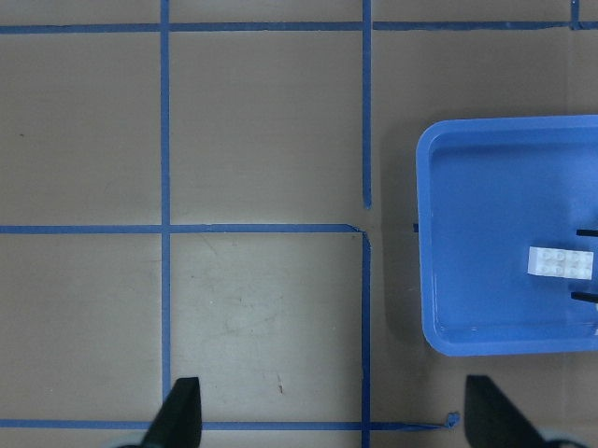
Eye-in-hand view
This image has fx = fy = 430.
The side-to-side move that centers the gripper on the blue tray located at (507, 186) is 23.2 centimeters to the right.
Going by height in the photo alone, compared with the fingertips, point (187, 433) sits lower.
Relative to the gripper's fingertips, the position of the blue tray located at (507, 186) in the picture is higher.
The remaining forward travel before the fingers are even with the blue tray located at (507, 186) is 36.0 centimeters.
